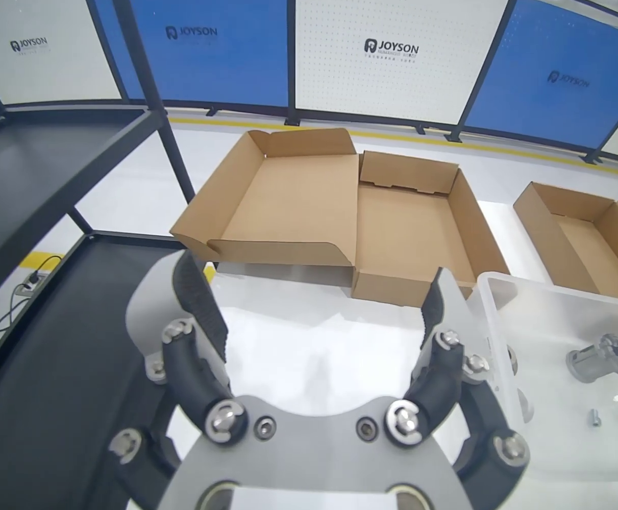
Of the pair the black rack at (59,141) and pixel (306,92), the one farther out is pixel (306,92).
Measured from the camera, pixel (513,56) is 159 cm away.
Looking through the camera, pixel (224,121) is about 200 cm away.
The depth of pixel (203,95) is 192 cm.
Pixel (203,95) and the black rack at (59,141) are 198 cm apart.
